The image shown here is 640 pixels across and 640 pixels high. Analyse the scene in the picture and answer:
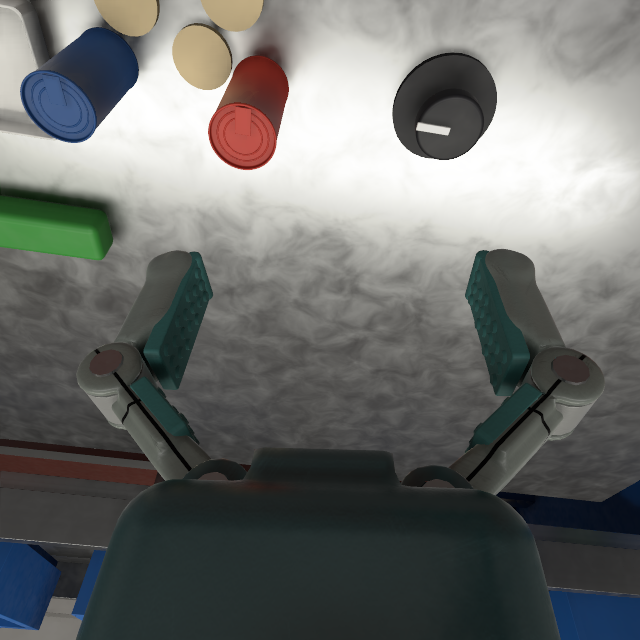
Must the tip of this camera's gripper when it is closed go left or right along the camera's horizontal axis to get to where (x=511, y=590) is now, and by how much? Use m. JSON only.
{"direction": "right", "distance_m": 0.017}

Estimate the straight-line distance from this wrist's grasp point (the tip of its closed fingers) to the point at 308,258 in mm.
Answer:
541

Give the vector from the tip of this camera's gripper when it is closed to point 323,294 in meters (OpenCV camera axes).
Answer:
(0.001, -0.028, 0.589)

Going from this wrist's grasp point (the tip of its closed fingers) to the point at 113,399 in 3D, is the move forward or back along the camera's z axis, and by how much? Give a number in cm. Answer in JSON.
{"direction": "back", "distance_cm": 3.0}

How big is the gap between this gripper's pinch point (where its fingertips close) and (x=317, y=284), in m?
0.575

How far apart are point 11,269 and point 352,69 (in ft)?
1.976

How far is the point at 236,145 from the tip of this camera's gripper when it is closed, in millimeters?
333

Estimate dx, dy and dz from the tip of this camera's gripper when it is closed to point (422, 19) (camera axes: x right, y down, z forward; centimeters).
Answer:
(9.4, -27.6, 30.6)

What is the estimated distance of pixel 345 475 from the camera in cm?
6.4

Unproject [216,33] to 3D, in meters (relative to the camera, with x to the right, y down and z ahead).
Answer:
(-0.102, -0.283, 0.436)

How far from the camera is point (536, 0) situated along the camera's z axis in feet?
1.344

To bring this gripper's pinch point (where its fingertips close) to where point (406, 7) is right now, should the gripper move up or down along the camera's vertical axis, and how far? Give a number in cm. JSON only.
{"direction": "up", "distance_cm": 28.3}

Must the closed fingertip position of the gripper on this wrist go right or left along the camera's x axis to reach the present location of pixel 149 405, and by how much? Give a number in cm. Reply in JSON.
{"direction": "left", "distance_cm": 3.7}

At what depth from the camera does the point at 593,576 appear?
4.377 feet

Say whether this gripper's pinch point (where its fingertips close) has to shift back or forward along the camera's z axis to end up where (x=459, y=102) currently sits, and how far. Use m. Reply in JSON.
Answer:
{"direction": "forward", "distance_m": 0.310}

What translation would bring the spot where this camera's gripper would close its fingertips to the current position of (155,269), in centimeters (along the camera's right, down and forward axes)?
(-4.5, 0.1, -0.9)

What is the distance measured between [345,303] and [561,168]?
1.146 ft

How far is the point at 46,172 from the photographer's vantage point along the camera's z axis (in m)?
0.568

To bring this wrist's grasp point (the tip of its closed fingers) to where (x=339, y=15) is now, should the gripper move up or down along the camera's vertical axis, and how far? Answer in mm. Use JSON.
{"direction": "up", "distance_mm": 280}

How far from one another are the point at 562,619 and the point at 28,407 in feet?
5.809
